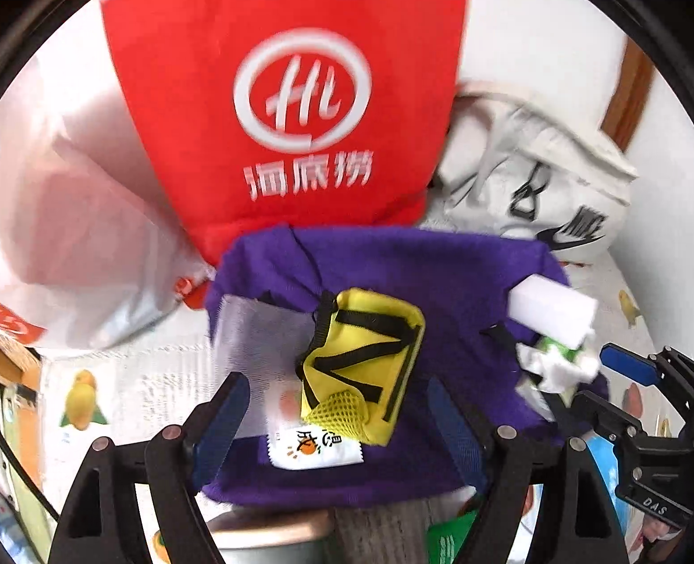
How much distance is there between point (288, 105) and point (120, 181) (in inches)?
5.97

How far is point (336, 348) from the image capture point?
0.593 feet

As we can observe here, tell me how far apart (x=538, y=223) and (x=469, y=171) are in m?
0.092

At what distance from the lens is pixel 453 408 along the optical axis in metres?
0.083

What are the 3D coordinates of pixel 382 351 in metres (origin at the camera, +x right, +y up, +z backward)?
(0.024, -0.046, -0.179)

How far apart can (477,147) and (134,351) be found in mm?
373

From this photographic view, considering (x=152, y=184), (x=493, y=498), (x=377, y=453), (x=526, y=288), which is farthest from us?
(x=526, y=288)

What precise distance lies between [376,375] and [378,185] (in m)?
0.148

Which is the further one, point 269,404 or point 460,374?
point 460,374

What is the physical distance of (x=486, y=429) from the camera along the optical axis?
0.069 metres

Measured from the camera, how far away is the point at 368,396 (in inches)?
6.27

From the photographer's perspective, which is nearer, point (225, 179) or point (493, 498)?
point (493, 498)

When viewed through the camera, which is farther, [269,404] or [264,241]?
[264,241]

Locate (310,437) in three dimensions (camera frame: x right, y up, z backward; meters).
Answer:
(-0.024, -0.102, -0.160)

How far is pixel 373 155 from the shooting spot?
7.55 inches

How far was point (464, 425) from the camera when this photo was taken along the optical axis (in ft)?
0.240

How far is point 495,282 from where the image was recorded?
0.251 metres

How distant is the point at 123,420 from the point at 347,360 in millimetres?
208

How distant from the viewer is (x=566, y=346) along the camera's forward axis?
171mm

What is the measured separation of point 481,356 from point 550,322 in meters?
0.069

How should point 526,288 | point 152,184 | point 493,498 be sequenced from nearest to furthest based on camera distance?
point 493,498
point 152,184
point 526,288

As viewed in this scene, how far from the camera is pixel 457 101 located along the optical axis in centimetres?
20.4

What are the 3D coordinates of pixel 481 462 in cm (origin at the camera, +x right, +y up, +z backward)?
(3.9, -5.0, -5.9)
